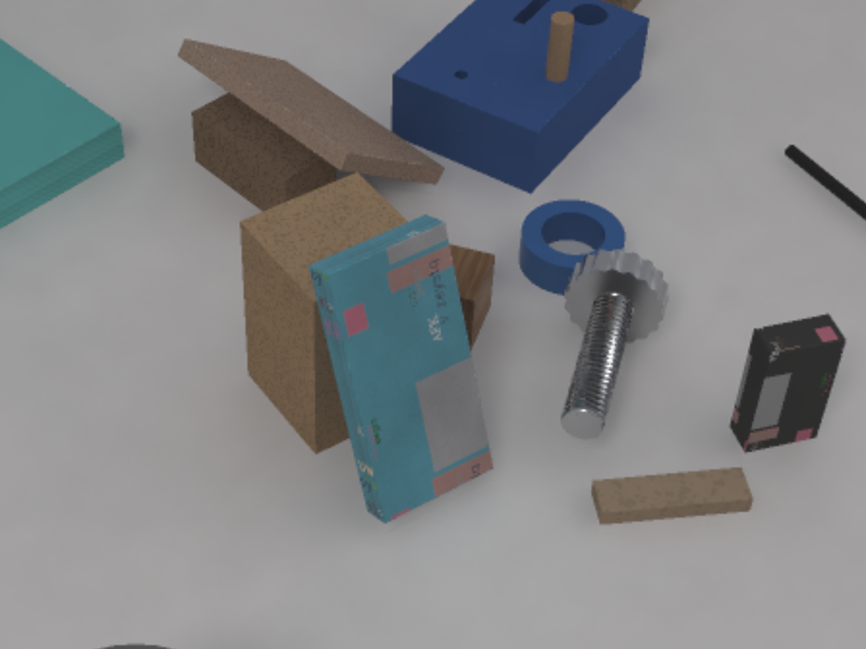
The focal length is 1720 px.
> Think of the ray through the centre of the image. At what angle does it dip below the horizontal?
45 degrees.
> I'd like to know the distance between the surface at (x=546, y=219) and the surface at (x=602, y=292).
7.1 centimeters.
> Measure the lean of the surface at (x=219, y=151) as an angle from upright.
0 degrees.
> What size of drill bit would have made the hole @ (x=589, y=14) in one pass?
2.0 centimeters.
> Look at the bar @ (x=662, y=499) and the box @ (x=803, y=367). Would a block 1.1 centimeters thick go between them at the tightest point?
Yes.
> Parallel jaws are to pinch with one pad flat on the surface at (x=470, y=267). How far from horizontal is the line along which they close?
90 degrees.
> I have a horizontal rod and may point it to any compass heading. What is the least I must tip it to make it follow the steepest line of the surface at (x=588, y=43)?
0 degrees.
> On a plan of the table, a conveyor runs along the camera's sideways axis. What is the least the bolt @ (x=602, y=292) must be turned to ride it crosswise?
12 degrees.
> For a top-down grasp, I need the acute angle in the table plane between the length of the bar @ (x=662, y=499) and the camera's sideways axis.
9 degrees.
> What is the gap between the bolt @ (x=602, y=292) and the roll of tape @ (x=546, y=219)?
1.2 centimeters.
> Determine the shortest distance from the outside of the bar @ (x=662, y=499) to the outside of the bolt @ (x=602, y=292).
1.9 centimeters.
